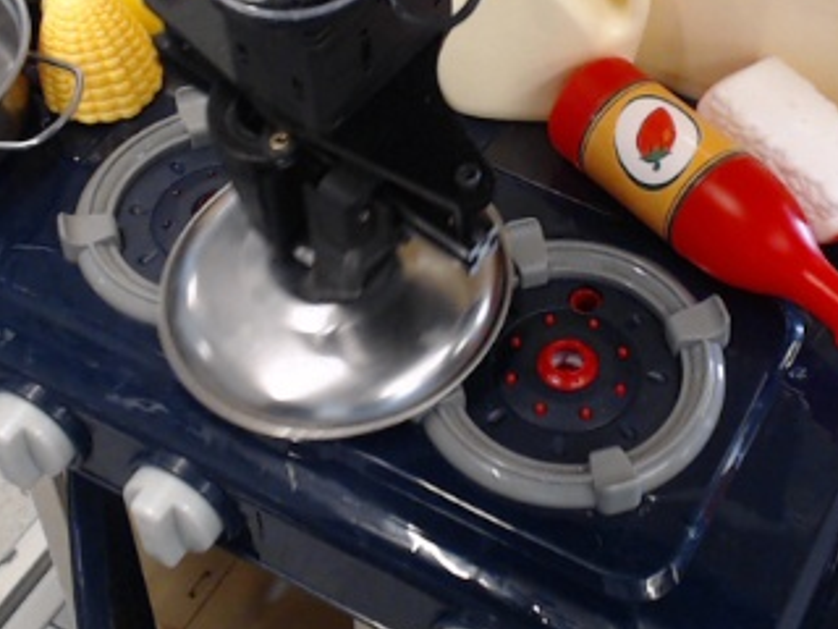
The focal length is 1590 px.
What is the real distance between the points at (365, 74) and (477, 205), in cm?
3.8
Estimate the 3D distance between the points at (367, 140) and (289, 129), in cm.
1.8
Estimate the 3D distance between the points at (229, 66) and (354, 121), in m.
0.033
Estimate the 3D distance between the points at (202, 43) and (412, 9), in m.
0.052
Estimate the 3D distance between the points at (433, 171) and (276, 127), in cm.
3.8
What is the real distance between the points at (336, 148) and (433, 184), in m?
0.024
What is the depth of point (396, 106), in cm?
35.6
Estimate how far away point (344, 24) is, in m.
0.330
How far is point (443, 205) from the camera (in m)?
0.362
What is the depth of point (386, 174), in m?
0.347
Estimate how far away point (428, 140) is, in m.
0.350
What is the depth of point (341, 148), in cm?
34.9
